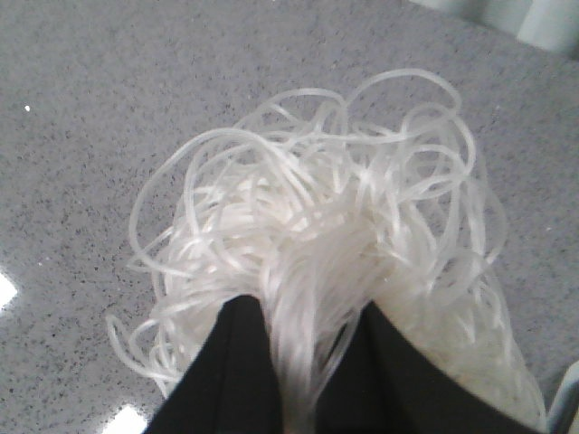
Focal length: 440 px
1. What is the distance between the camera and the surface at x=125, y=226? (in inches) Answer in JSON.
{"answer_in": 14.6}
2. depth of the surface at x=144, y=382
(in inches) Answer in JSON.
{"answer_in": 12.1}
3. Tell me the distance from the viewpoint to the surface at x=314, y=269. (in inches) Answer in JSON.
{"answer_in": 4.4}
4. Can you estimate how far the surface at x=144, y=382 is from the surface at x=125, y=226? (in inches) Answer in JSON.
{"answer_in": 5.0}
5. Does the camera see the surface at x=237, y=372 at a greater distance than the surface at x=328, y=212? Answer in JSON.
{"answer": false}
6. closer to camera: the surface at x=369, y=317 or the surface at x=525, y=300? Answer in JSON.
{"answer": "surface at x=369, y=317"}
